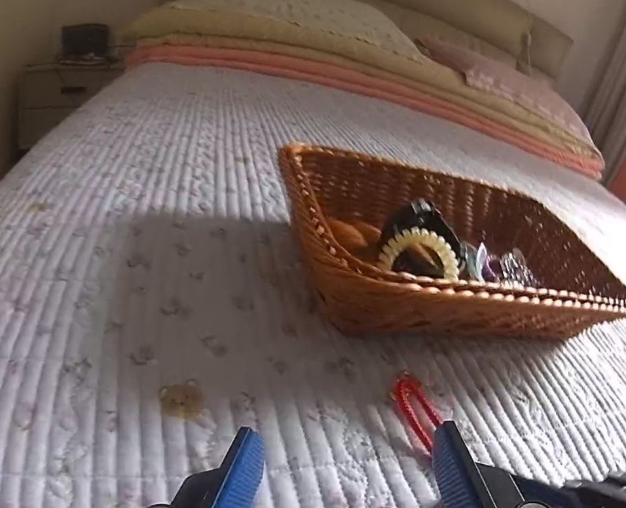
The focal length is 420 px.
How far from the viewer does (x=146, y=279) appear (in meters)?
0.247

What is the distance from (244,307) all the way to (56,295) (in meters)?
0.118

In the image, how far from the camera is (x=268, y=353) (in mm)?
219

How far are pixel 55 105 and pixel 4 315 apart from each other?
150.0 cm

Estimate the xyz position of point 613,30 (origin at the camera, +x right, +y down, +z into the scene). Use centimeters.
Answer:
(168.1, -145.0, 174.0)

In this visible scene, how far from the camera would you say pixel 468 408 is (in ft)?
0.719

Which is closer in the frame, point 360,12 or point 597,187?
point 360,12

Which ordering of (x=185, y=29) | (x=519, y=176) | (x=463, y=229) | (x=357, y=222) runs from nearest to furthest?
(x=357, y=222)
(x=463, y=229)
(x=519, y=176)
(x=185, y=29)

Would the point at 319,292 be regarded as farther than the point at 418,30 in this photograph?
No

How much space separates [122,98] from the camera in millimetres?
608

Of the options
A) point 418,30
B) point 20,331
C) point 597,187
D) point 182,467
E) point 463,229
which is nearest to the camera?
point 182,467

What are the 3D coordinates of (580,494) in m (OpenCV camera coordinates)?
(0.118, 0.102, 0.133)

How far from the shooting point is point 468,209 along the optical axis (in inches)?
15.25

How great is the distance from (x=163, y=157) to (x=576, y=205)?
0.851m

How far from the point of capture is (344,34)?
1.063m

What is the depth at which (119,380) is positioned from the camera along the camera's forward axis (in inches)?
7.06

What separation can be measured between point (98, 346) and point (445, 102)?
1242mm

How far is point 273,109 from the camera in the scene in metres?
0.700

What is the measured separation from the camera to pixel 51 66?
122.6cm

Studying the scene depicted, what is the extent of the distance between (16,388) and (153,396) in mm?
73

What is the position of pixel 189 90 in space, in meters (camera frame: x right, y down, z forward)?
(-0.231, -0.311, 0.716)

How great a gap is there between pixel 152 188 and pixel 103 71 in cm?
130.3

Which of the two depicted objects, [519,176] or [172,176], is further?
[519,176]
